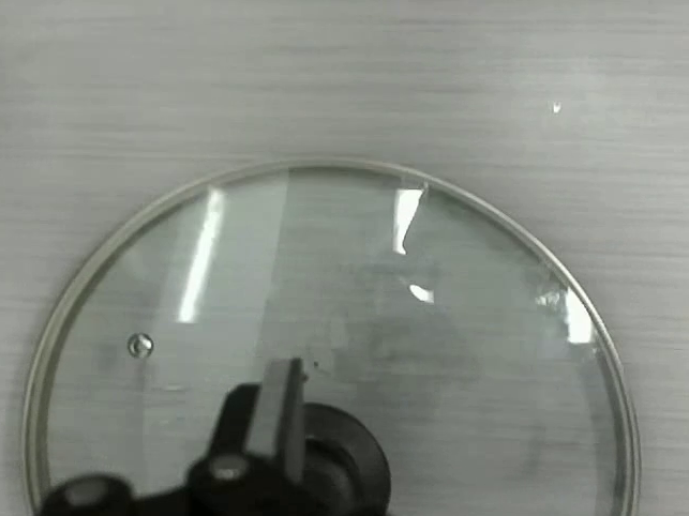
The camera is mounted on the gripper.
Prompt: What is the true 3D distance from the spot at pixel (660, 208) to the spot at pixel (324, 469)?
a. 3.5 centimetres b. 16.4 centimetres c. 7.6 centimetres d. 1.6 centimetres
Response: b

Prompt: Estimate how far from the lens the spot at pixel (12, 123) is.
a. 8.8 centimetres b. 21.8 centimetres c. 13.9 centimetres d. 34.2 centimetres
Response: d

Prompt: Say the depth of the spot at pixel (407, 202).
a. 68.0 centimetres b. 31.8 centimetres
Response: b

